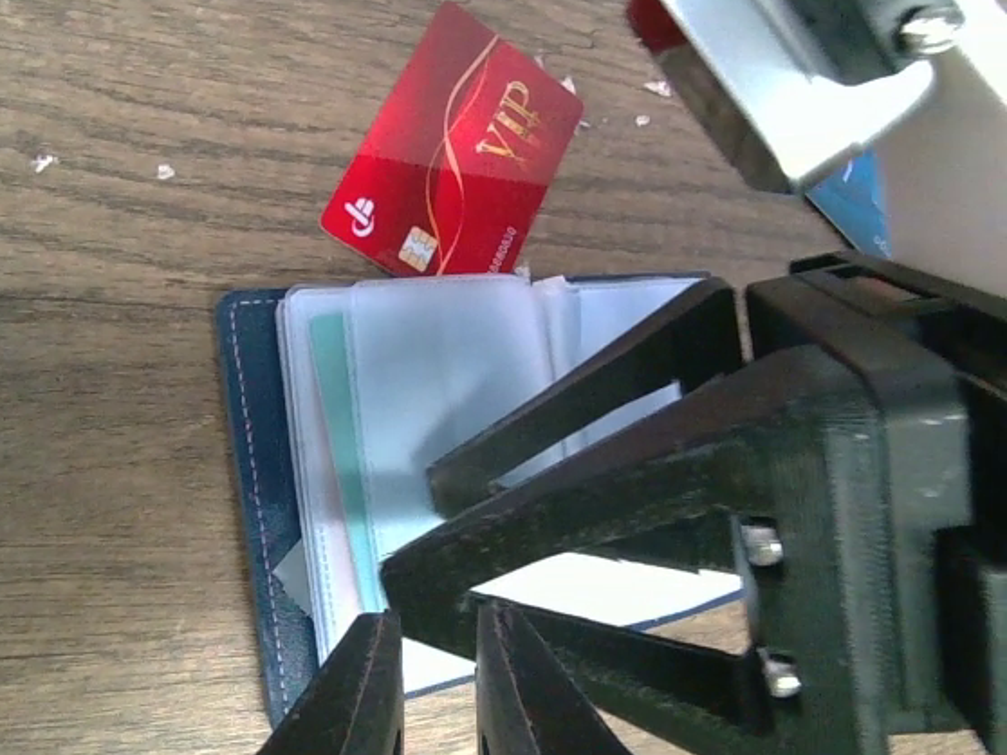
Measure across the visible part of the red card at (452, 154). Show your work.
Physical size ≈ 5.4 cm
Edges: (379, 113), (539, 203)
Apparent size = √((539 − 379)² + (203 − 113)²) = 184 px
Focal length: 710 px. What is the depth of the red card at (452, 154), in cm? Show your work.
Distance = focal length × physical size ÷ apparent size = 710 × 5.4 ÷ 184 = 20.8 cm
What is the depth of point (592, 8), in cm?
23.2
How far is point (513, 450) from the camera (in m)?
0.158
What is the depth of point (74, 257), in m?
0.159
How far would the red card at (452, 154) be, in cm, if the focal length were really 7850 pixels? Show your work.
Distance = focal length × physical size ÷ apparent size = 7850 × 5.4 ÷ 184 = 230.4 cm
